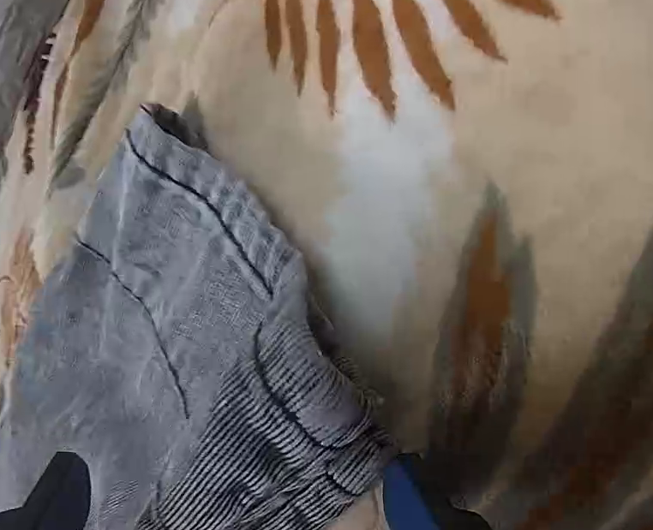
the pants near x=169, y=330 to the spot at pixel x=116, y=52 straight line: 253 mm
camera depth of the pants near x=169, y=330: 176 mm
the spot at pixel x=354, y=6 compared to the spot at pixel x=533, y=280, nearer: The spot at pixel x=533, y=280
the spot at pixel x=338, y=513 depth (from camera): 128 mm
